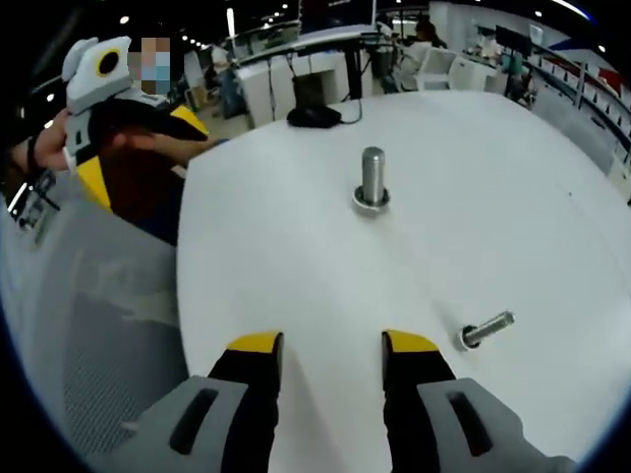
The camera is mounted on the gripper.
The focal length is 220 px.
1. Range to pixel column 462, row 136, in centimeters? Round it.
29
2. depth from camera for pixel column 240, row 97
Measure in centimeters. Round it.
287
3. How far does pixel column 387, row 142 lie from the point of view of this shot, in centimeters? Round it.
30
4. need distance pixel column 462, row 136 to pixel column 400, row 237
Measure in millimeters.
279
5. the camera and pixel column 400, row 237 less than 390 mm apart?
Yes.
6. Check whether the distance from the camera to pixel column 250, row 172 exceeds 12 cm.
Yes.
